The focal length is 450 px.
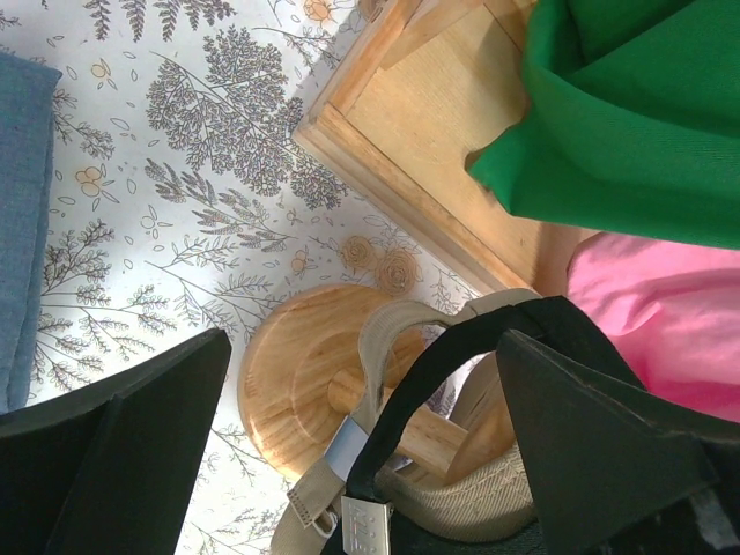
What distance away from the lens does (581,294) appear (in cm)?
41.5

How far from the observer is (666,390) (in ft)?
1.36

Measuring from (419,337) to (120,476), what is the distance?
30.1 centimetres

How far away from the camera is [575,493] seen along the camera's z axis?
0.312 feet

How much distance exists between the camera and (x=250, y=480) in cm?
33.1

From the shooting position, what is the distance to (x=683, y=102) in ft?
0.90

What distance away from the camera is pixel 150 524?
0.321 ft

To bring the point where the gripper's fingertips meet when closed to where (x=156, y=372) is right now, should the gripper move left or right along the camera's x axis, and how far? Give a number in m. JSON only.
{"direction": "left", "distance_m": 0.046}

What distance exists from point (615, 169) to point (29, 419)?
0.36 m

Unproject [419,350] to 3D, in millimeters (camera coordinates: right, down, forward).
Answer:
(38, 56, 374)

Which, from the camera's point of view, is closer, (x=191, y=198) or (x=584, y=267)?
(x=191, y=198)

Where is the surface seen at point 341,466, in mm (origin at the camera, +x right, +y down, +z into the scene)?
(-12, 71, 173)

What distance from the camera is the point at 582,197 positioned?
354 mm

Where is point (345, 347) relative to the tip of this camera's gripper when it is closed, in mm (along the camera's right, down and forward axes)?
(-17, 29, 184)

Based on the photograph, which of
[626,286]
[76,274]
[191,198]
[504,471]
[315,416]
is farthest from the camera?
[626,286]

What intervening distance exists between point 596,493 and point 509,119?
40.8 centimetres

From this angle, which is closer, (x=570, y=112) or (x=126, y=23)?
(x=126, y=23)

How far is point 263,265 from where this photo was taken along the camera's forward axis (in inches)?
12.87

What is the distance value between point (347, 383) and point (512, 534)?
190mm

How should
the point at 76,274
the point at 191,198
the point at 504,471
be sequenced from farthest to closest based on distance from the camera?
the point at 191,198
the point at 76,274
the point at 504,471

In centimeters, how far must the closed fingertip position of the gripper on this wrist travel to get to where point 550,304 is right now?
9.0

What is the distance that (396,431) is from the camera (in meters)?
0.15

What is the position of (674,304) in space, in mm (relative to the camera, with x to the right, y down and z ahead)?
(256, 18, 376)

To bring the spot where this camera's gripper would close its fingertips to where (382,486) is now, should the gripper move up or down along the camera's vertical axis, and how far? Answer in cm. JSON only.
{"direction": "down", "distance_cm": 5.2}

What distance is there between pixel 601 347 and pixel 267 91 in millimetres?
274

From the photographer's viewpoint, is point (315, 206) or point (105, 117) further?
point (315, 206)

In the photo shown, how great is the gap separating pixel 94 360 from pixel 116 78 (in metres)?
0.18
